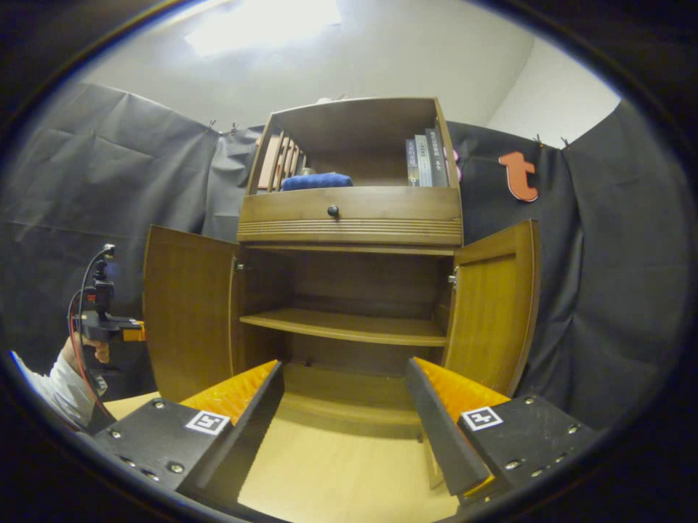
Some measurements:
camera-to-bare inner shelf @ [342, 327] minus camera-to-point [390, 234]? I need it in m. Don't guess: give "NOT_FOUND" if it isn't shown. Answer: 0.103 m.
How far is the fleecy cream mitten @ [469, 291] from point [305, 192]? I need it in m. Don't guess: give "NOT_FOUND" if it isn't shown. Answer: NOT_FOUND
